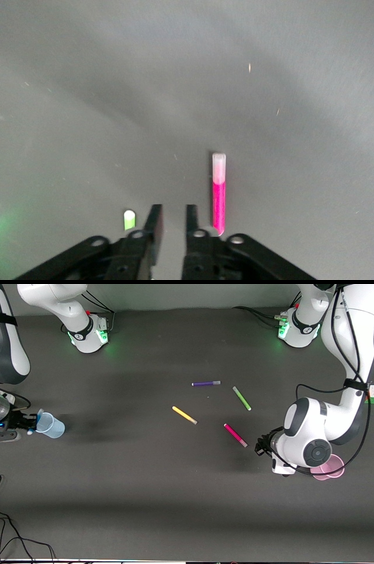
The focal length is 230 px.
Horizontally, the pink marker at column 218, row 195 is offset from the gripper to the right.
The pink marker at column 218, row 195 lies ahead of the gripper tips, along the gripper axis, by 12 cm.
